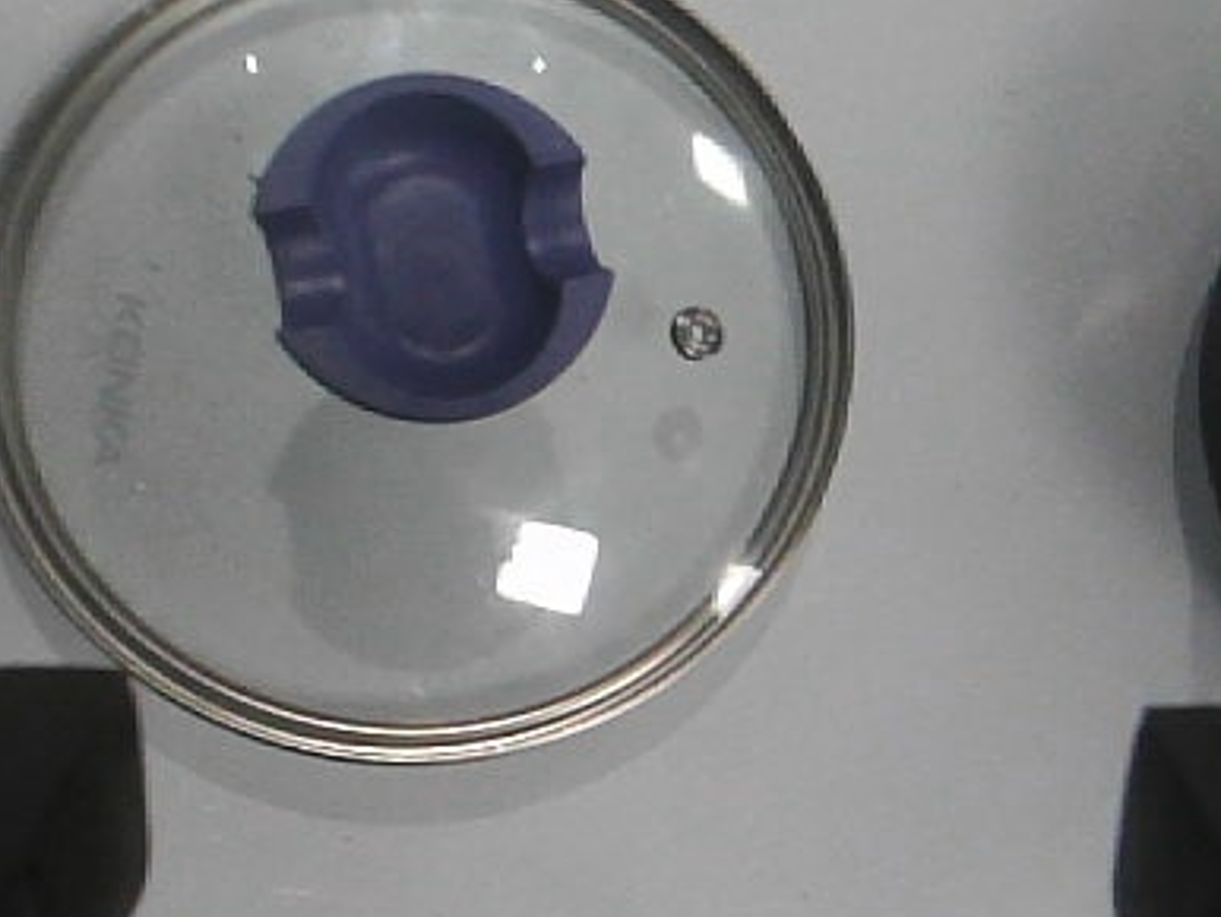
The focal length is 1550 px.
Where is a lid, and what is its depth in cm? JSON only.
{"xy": [409, 289], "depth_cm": 26.6}
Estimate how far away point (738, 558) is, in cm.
31.5
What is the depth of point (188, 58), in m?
0.318
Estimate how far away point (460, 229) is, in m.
0.270
